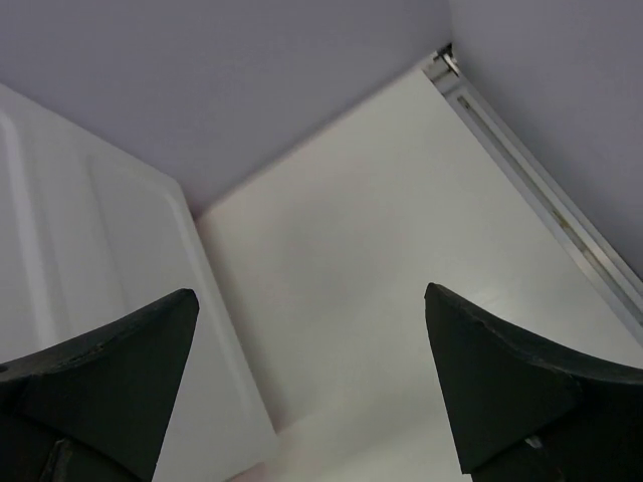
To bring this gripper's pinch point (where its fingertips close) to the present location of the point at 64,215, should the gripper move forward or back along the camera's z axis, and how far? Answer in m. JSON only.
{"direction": "forward", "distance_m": 0.214}

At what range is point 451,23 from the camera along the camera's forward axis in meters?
0.496

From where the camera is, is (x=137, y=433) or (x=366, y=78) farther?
(x=366, y=78)

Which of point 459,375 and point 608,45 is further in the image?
point 608,45

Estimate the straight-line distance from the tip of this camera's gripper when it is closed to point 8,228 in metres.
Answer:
0.300

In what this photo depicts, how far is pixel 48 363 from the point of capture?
0.079 meters

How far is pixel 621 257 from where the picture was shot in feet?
1.440

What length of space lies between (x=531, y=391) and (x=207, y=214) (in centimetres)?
62.1

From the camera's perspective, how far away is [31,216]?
1.097 feet

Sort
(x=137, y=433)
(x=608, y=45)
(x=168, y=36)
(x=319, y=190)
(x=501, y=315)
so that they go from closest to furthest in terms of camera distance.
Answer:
(x=137, y=433), (x=608, y=45), (x=168, y=36), (x=501, y=315), (x=319, y=190)

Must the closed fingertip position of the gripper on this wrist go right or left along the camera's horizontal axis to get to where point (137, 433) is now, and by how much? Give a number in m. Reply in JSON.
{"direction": "left", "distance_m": 0.043}

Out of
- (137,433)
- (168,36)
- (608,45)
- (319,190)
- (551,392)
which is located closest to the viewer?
(551,392)

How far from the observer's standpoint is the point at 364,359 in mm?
497

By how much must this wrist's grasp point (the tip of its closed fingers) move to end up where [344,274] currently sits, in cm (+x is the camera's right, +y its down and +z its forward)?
(3.3, 2.2, 38.7)

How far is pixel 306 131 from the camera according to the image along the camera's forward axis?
1.860ft

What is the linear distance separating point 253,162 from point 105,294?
291 millimetres

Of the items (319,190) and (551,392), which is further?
(319,190)

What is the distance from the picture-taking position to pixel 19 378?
6.8 cm

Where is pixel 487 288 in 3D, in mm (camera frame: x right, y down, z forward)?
(194, 53, 467)

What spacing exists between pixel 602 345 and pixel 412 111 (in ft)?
1.207

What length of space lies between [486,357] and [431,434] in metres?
0.412

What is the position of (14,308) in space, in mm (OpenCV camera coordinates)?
(-227, 47, 288)

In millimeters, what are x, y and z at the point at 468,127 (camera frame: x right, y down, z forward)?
(194, -156, 526)

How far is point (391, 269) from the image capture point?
0.515 metres

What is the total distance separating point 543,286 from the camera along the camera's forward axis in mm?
447

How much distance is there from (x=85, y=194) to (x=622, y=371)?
1.466 ft

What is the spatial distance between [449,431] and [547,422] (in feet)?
1.406
